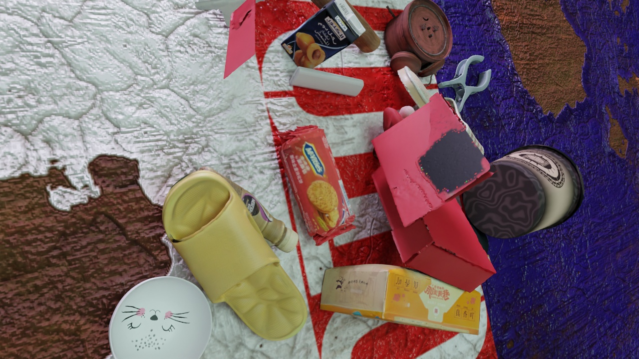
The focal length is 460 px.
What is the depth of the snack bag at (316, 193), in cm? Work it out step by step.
Opposite edges: (297, 127), (336, 236)
True size ≈ 17.2 cm
Size in the image = √((336 - 297)² + (236 - 127)²) = 116 px
Depth = focal length × true size / size in the image = 460 × 17.2 / 116 = 68.2 cm
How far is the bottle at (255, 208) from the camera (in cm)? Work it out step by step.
Opposite edges: (202, 167), (295, 248)
True size ≈ 16.5 cm
Size in the image = √((295 - 202)² + (248 - 167)²) = 123 px
Depth = focal length × true size / size in the image = 460 × 16.5 / 123 = 61.7 cm
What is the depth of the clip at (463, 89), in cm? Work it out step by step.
Opposite edges: (455, 103), (491, 69)
True size ≈ 10.1 cm
Size in the image = √((491 - 455)² + (103 - 69)²) = 50 px
Depth = focal length × true size / size in the image = 460 × 10.1 / 50 = 92.9 cm
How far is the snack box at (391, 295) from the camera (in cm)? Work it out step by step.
Opposite edges: (322, 282), (480, 308)
True size ≈ 24.2 cm
Size in the image = √((480 - 322)² + (308 - 282)²) = 160 px
Depth = focal length × true size / size in the image = 460 × 24.2 / 160 = 69.6 cm
